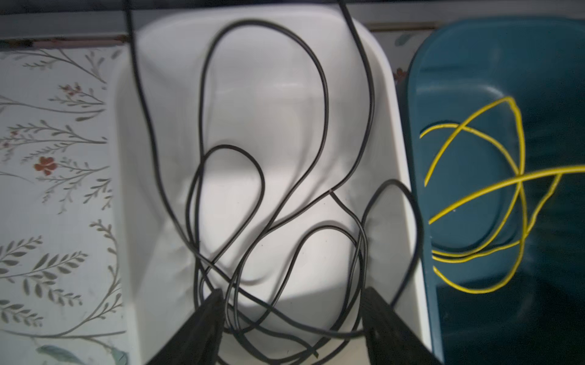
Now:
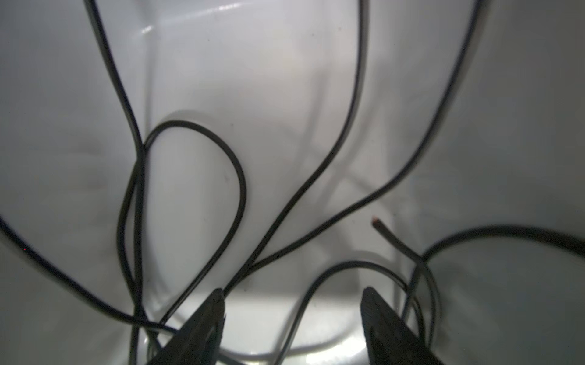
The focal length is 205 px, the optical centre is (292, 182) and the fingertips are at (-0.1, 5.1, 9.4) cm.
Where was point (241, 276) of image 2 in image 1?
[261, 235]
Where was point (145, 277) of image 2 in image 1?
[200, 238]
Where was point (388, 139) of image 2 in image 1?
[344, 155]
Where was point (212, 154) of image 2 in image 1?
[244, 163]
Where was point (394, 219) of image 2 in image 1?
[347, 201]
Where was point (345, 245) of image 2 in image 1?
[320, 216]
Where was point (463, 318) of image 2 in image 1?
[378, 247]
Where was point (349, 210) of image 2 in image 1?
[323, 195]
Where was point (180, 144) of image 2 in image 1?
[226, 157]
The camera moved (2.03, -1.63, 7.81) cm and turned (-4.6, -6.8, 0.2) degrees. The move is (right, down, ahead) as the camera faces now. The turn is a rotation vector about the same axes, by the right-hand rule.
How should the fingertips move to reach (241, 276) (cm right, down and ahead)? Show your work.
Same point in image 1: (261, 235)
Lens distortion: small
Corrected for the turn = (261, 235) rotated by (4.6, 6.8, -0.2) degrees = (286, 217)
Parallax in y = 217 - 276 = -59 px
Pixels from centre = 217 - 182 = 35 px
Depth = (focal length * move down - pixels from centre * move ahead) / parallax = (205 * (-1.63) - 35 * 7.81) / (-59) = (-334.15 - 273.35) / (-59) = -607.5 / (-59) = 10.3 cm
Right of the camera: about -2.6 cm
Down from the camera: about 4.4 cm
From the fingertips = (right, down, depth) - fingertips = (-2.6, 4.4, 10.3) - (-0.1, 5.1, 9.4) = (-2.5, -0.7, 0.9) cm
Between the fingers? maybe
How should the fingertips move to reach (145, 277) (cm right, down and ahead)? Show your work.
Same point in image 1: (200, 238)
Lens distortion: small
Corrected for the turn = (200, 238) rotated by (4.6, 6.8, -0.2) degrees = (229, 219)
Parallax in x = 229 - 145 = 84 px
Pixels from centre = 229 - 292 = -63 px
Depth = (focal length * move right - pixels from centre * move ahead) / parallax = (205 * 2.03 - (-63) * 7.81) / 84 = (416.15 - (-492.03)) / 84 = 908.18 / 84 = 10.8 cm
Right of the camera: about -7.8 cm
Down from the camera: about 4.7 cm
From the fingertips = (right, down, depth) - fingertips = (-7.8, 4.7, 10.8) - (-0.1, 5.1, 9.4) = (-7.7, -0.4, 1.4) cm
Between the fingers? no
